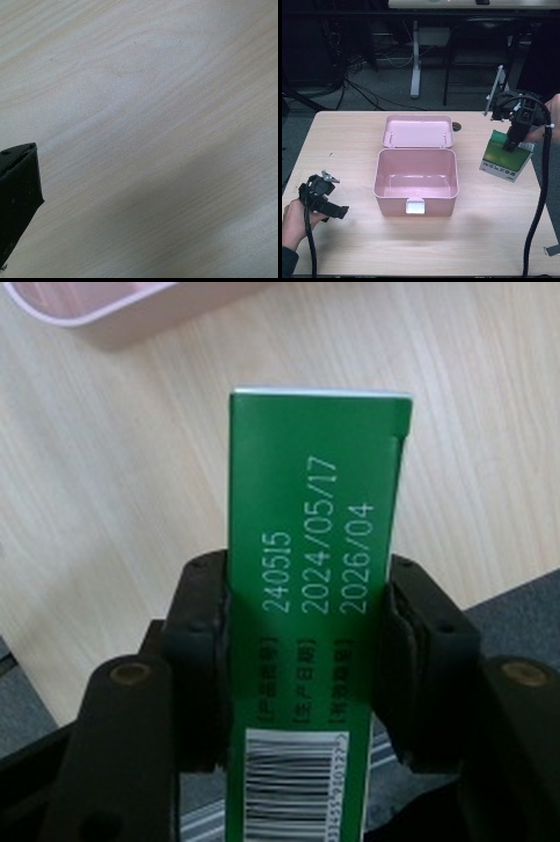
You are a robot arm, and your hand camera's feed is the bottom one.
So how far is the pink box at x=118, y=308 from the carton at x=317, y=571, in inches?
about 7.3 inches

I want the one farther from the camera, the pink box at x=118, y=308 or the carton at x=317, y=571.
the pink box

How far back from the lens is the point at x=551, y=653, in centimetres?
about 120.9 centimetres

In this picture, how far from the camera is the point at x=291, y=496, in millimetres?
about 83 millimetres

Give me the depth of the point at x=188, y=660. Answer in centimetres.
about 7.4 centimetres

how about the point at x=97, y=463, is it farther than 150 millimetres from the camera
yes

